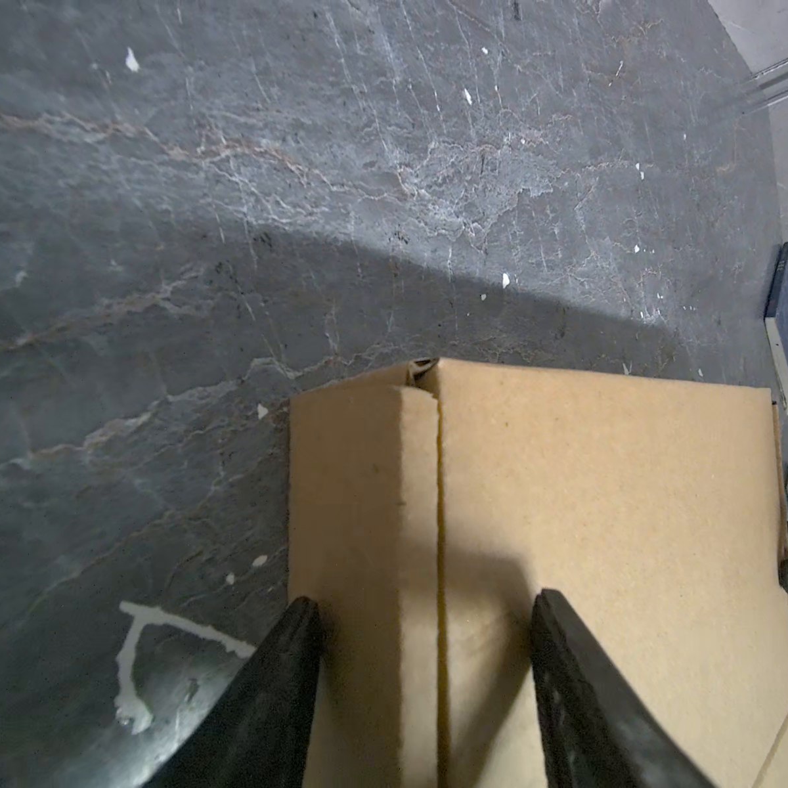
Verify: TCP axis passes within 1.3 centimetres of the box @ <481, 485>.
=> No
how far ahead of the gripper tips is the box @ <481, 485> along its axis
In cm, please.
=> 1.1
